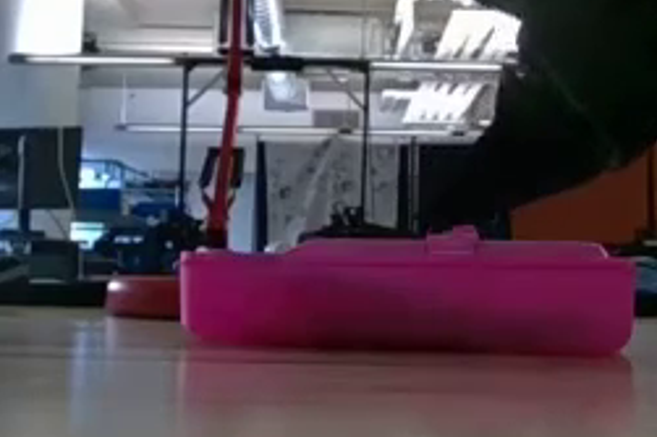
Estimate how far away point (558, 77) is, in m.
0.295
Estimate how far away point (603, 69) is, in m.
0.292
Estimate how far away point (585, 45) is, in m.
0.294
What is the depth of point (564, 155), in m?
0.350
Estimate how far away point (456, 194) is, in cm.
37.4
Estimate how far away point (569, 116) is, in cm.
34.1
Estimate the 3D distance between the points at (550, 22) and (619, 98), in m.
0.035
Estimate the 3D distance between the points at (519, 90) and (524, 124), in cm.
2.5
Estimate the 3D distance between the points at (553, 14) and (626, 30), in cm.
7.5
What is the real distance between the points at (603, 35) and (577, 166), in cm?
6.4
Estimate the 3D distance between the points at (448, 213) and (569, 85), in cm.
9.9
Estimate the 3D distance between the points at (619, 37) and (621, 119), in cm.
2.9
